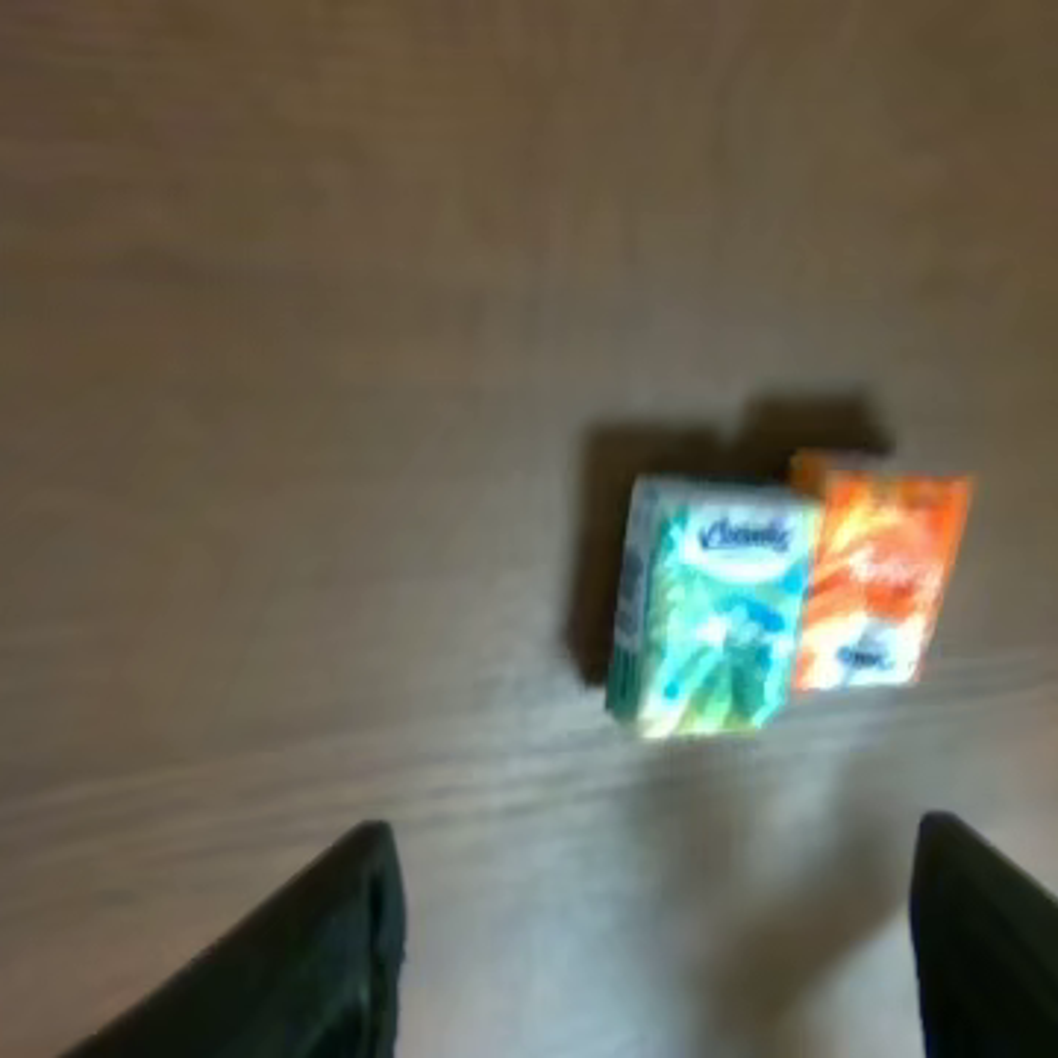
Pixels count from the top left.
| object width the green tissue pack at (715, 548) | 5 centimeters |
